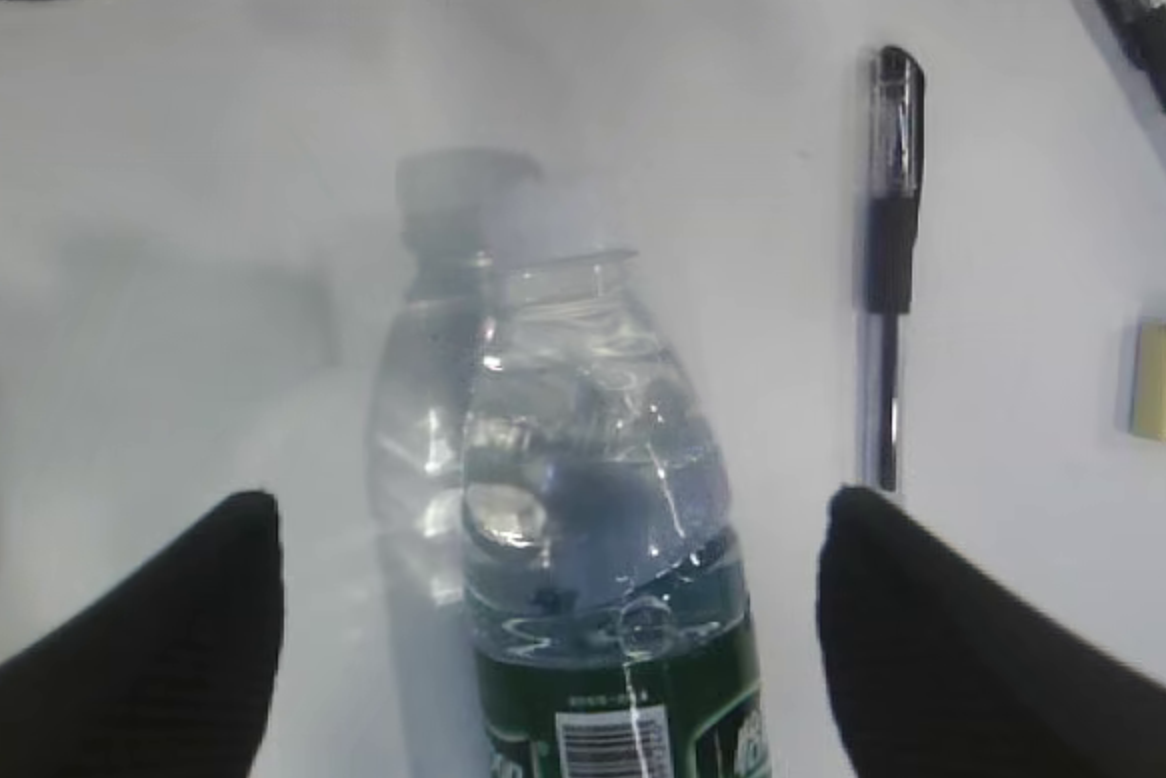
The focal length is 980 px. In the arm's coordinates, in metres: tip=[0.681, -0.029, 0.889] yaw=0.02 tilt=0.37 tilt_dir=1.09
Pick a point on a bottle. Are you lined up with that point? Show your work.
Bottle: pixel (607, 593)
Where the gripper would land: (456, 410)
Error right in the picture ≈ 0.024 m
Error up in the picture ≈ -0.028 m
Picture right, in the arm's axes = (cos(yaw), sin(yaw)) = (cos(0.02), sin(0.02)) = (1.000, 0.020)
Picture up, in the arm's axes = (-sin(yaw), cos(yaw)) = (-0.020, 1.000)
Move = error right · picture right + error up · picture up = 0.024 · (1.000, 0.020) + (-0.028) · (-0.020, 1.000) = (0.025, -0.028) m
New position = tip + move = (0.681, -0.029) + (0.025, -0.028) = (0.706, -0.057) m
Length of the move = √(0.025² + (-0.028)²) = 0.038 m
Lined up (within 0.02 m)? 0.038 ≥ 0.02, so no
